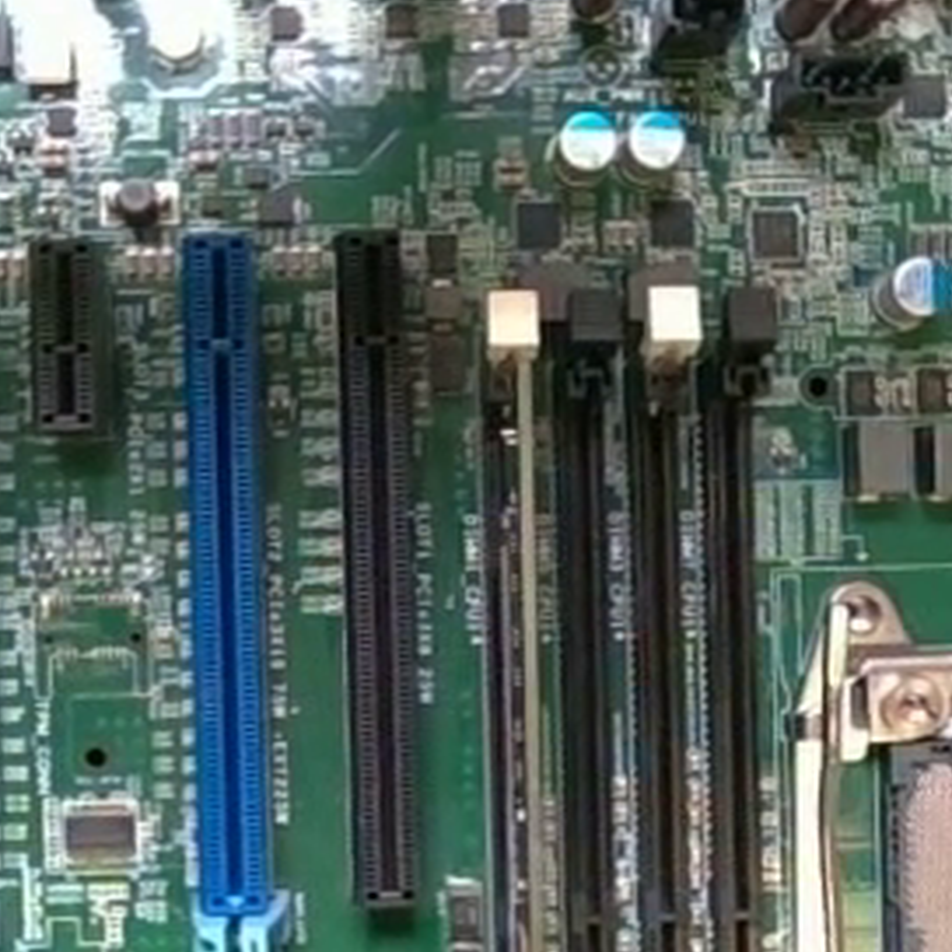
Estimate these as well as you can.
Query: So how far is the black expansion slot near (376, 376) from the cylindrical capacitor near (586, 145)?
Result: The Euclidean distance from the black expansion slot near (376, 376) to the cylindrical capacitor near (586, 145) measures 1.7 inches.
